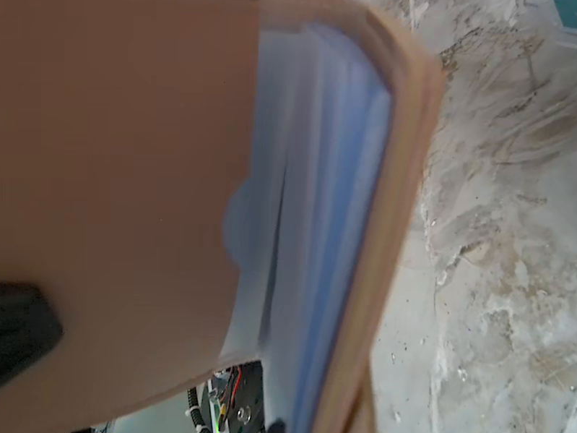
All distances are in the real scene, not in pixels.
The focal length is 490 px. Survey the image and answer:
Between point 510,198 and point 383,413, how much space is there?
5.44 inches

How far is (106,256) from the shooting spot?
10.0 centimetres

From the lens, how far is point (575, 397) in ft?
0.65

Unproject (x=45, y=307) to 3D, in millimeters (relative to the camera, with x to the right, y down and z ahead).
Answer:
(-46, 16, 96)

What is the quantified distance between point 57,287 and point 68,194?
0.02m

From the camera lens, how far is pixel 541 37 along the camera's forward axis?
0.27 meters

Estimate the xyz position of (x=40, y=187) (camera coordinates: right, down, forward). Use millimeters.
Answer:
(-42, -5, 85)

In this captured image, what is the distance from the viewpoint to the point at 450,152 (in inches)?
12.14

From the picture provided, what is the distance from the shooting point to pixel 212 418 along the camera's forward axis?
50.3 centimetres

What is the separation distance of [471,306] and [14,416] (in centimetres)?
21.5

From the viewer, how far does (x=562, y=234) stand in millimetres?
222

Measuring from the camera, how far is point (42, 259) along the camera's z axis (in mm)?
94

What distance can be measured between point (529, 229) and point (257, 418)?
271mm

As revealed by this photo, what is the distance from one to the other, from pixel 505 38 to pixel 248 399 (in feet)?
1.09

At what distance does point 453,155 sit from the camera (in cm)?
30.6

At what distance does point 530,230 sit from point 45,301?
8.64 inches

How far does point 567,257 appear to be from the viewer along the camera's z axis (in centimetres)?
21.6

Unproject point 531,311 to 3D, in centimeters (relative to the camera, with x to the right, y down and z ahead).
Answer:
(11.3, 4.0, 22.6)
